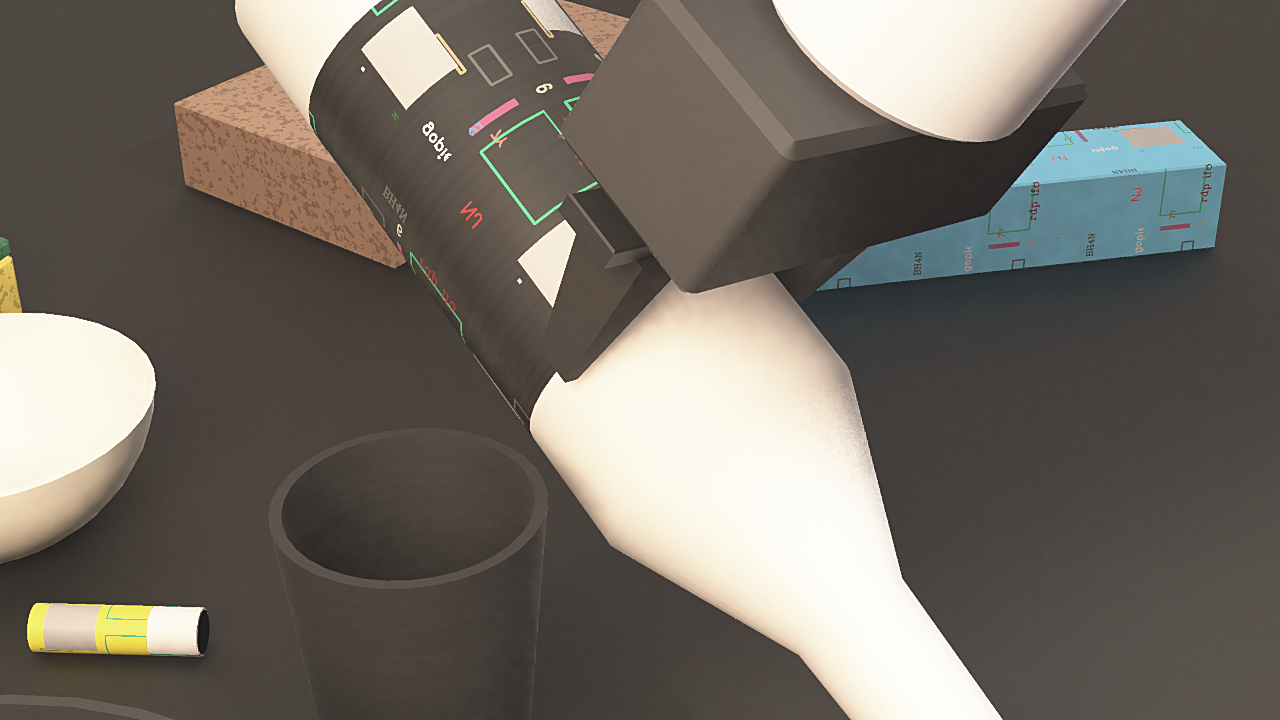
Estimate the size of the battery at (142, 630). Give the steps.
Actual size ≈ 5.2 cm
Edge pixels: (27, 627), (208, 632)
Apparent size = √((208 − 27)² + (632 − 627)²) = 181 px
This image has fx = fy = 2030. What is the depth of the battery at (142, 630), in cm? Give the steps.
Distance = focal length × actual size / apparent size = 2030 × 5.2 / 181 = 58.3 cm
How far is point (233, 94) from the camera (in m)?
0.846
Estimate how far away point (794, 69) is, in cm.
43.0
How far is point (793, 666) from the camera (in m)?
0.585
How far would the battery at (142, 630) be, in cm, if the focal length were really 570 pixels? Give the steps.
Distance = focal length × actual size / apparent size = 570 × 5.2 / 181 = 16.4 cm
